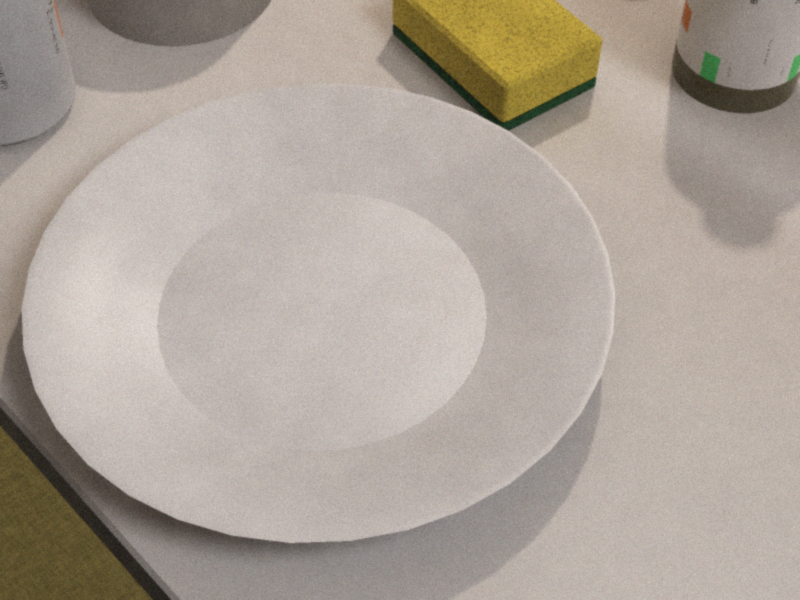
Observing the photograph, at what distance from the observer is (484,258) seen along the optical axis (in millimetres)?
561

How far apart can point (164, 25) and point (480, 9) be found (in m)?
0.155

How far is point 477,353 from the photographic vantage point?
53.1cm

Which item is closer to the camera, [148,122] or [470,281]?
[470,281]

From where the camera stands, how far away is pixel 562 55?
0.606 metres

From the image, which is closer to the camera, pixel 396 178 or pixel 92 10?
pixel 396 178

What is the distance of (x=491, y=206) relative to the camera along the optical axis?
22.52 inches

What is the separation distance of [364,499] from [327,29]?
0.283m

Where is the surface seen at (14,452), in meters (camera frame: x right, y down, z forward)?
(-0.468, 0.185, 1.599)

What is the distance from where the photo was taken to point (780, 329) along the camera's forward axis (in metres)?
0.545

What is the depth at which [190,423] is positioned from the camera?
507 mm

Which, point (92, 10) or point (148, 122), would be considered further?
point (92, 10)

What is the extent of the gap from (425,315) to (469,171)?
0.251 ft

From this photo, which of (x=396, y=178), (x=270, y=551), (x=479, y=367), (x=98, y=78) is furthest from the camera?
(x=98, y=78)

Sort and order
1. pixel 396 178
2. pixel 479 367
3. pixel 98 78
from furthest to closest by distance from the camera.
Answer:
pixel 98 78 > pixel 396 178 > pixel 479 367

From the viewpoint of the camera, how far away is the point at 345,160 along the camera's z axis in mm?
593

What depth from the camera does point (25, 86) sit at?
0.586 metres

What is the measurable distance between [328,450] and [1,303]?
159 millimetres

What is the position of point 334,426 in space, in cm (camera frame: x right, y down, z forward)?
(-2.5, 4.9, 50.9)

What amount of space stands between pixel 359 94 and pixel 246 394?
16.0cm

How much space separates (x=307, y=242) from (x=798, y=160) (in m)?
0.230

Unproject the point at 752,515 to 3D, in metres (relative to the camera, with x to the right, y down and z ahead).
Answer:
(0.131, 0.080, 0.490)

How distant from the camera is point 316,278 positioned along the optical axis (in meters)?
0.556
